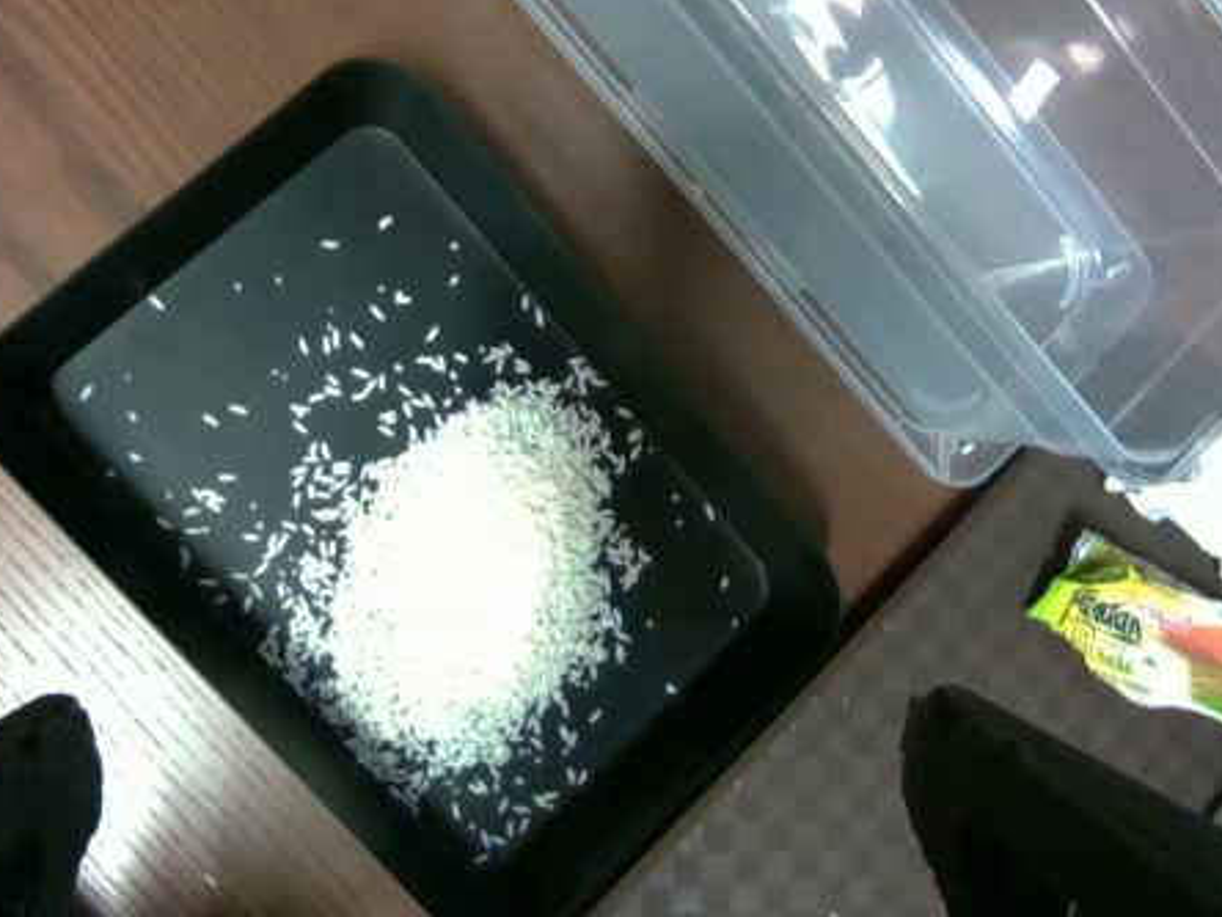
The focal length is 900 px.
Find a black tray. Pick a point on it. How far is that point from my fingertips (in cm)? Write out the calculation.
Where the fingertips would meet: at (485, 739), depth ≈ 9.5 cm
Black tray: at (161, 342), depth ≈ 32.6 cm
Forward = object depth − fingertip depth = 32.6 − 9.5 = 23.1 cm
Right of the fingertips ≈ -12.1 cm
Down from the fingertips ≈ -6.3 cm
Total distance = √(forward² + right² + down²) = √(23.1² + (-12.1)² + (-6.3)²) = 26.8 cm
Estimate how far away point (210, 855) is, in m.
0.327
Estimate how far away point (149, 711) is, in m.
0.325
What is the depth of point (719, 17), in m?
0.270
